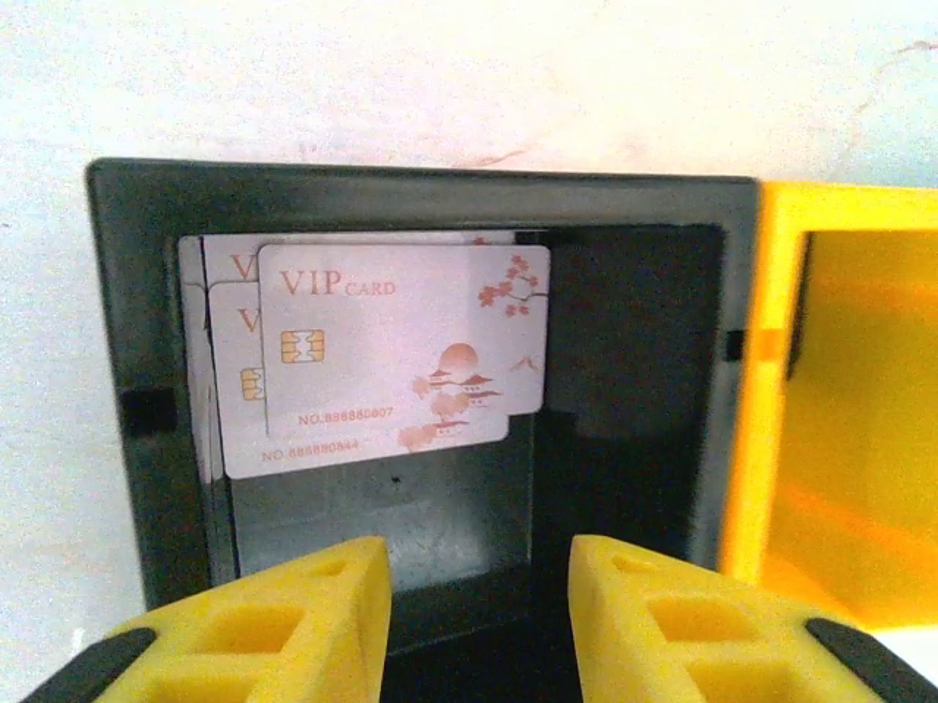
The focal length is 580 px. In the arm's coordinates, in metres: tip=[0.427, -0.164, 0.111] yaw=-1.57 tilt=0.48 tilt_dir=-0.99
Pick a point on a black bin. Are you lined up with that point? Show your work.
Black bin: at (129, 337)
Going straight down, the gripper lands at: (365, 423)
Offset right in the image ≈ -0.047 m
Offset up in the image ≈ 0.040 m
Image right, in the arm's axes = (cos(yaw), sin(yaw)) = (cos(-1.57), sin(-1.57)) = (0.001, -1.000)
Image up, in the arm's axes = (-sin(yaw), cos(yaw)) = (1.000, 0.001)
Move = offset right · image right + offset up · image up = -0.047 · (0.001, -1.000) + 0.040 · (1.000, 0.001) = (0.040, 0.047) m
Target = tip + move = (0.427, -0.164) + (0.040, 0.047) = (0.467, -0.117) m
Distance to move = √(0.040² + 0.047²) = 0.062 m
Lined up (within 0.02 m)? 0.062 ≥ 0.02, so no
